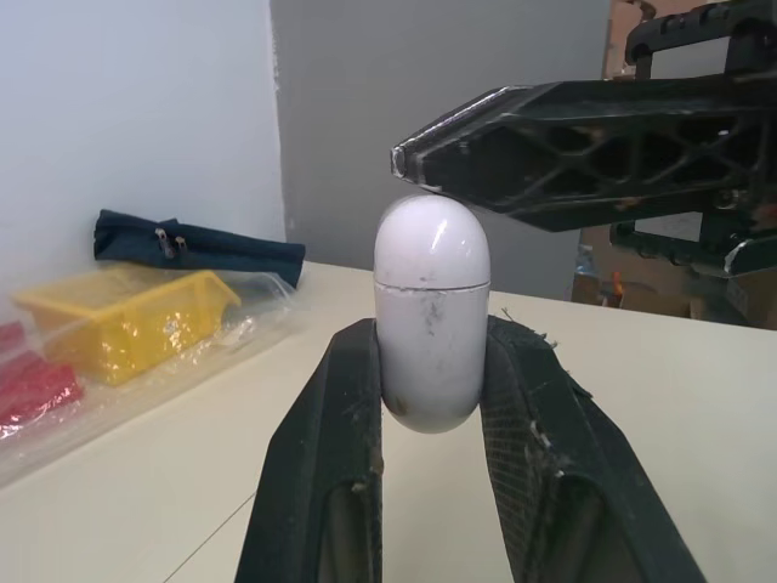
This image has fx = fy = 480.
[request] How far does the earbud case located at (x=431, y=315) lie from the point of view of this shot? [millimetres] Tell me briefly.
[reply] I'd estimate 78 millimetres.
[request] What does the earbud case located at (x=431, y=315) measure lengthwise? [millimetres] Tell me briefly.
[reply] My estimate is 42 millimetres.
[request] How wide do my fingers need to spread to hold the earbud case located at (x=431, y=315)? [millimetres] Tell me briefly.
[reply] Approximately 19 millimetres.
